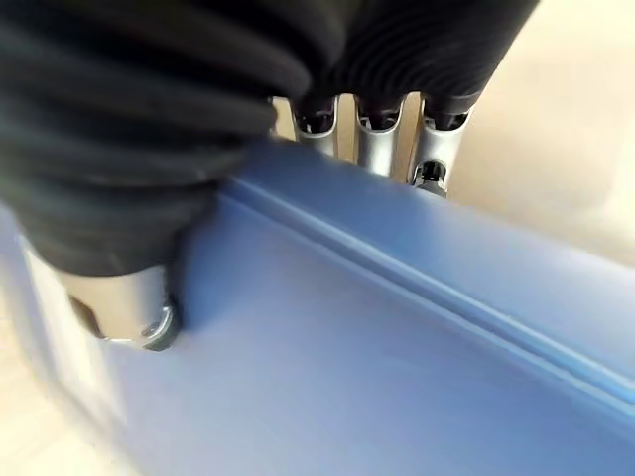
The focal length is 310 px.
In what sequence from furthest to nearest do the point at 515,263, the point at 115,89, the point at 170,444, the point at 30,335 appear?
the point at 30,335
the point at 170,444
the point at 515,263
the point at 115,89

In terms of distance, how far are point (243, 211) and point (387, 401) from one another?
62 millimetres

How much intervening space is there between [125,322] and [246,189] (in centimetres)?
4.9

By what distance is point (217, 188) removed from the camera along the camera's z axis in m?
0.078

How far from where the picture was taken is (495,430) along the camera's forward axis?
72 mm

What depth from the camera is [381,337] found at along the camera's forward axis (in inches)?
2.85

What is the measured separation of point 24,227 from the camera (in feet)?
0.210

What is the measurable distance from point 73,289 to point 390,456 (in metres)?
0.096

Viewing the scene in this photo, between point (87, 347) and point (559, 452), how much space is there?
16.8cm

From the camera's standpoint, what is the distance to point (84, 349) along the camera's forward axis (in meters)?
0.145

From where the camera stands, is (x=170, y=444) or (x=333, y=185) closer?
(x=333, y=185)

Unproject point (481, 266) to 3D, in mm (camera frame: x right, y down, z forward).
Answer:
(39, 3, 67)

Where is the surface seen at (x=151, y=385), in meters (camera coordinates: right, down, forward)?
(-0.062, 0.055, 0.131)

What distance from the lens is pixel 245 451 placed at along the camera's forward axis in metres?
0.122

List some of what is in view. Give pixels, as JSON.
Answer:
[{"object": "folder", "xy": [397, 346]}]

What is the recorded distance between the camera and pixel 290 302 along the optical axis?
0.083 m

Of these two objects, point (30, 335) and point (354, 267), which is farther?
point (30, 335)

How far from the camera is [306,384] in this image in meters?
0.094
